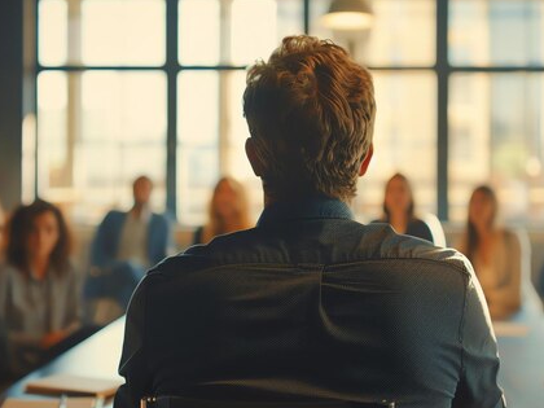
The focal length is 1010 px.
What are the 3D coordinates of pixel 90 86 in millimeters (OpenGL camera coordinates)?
(-1631, 1058, -9088)

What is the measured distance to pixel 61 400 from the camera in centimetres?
256

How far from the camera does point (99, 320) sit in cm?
747

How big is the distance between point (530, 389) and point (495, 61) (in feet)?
21.5

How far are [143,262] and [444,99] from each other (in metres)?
3.02

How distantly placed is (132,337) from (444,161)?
297 inches

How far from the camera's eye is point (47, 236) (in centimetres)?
481

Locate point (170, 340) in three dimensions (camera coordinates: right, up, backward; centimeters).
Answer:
(-15, -20, -151)

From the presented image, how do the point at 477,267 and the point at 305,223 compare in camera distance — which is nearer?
the point at 305,223

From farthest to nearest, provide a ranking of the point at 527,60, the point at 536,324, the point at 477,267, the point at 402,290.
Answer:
the point at 527,60 > the point at 477,267 > the point at 536,324 > the point at 402,290

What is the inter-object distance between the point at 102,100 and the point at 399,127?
2682 mm

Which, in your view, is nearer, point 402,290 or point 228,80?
point 402,290

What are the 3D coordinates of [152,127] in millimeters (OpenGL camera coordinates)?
(-1074, 686, -9068)

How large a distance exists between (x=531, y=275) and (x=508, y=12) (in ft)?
7.90

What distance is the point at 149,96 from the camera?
9.04m

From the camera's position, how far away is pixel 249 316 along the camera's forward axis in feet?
4.85

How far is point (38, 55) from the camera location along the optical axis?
9073mm

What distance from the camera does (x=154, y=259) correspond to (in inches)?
312

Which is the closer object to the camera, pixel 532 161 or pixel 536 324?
pixel 536 324

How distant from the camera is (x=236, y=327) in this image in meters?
1.48

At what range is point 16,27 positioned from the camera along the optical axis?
349 inches

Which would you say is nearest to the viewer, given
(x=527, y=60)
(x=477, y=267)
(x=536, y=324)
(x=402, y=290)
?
(x=402, y=290)

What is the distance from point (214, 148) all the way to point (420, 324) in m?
7.67
